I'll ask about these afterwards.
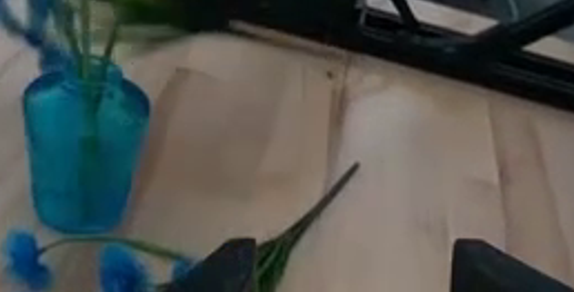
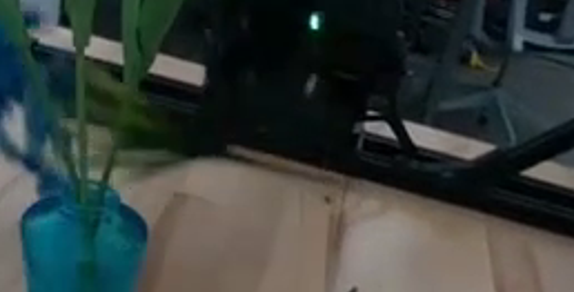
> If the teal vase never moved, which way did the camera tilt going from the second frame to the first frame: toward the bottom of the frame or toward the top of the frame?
Toward the bottom of the frame
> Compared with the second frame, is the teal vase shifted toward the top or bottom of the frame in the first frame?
Top
